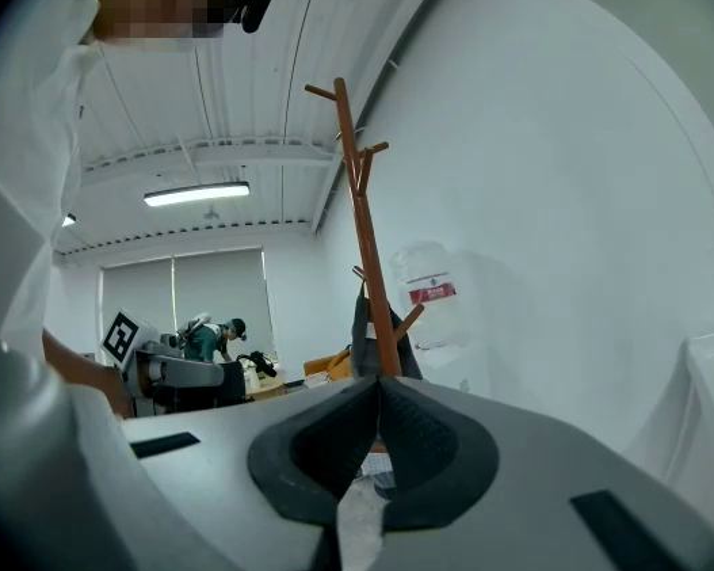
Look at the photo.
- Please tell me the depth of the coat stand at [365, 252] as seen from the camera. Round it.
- about 37 centimetres
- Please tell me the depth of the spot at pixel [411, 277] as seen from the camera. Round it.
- about 84 centimetres
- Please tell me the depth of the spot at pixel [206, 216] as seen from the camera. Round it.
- about 227 centimetres
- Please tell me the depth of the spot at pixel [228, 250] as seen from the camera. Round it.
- about 338 centimetres
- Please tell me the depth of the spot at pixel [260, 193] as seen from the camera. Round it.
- about 268 centimetres
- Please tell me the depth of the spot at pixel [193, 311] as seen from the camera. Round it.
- about 313 centimetres
